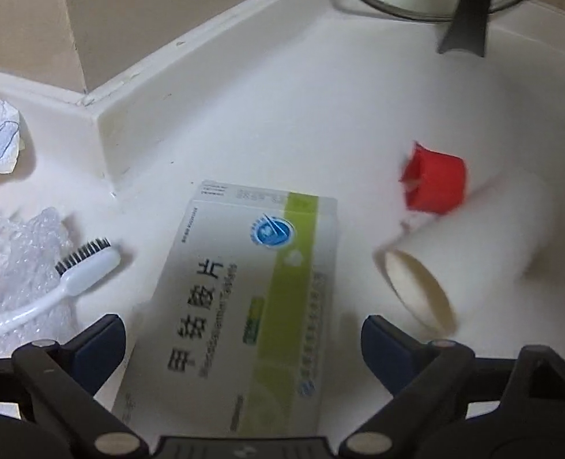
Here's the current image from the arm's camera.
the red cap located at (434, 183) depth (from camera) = 21.5 cm
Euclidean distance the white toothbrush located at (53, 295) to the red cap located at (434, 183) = 19.3 cm
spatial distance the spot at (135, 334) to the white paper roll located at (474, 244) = 15.8 cm
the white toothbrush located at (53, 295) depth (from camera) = 16.8 cm
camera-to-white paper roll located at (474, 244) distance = 18.6 cm
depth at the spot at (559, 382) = 7.5 cm
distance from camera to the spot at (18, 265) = 18.4 cm
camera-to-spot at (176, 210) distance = 22.8 cm
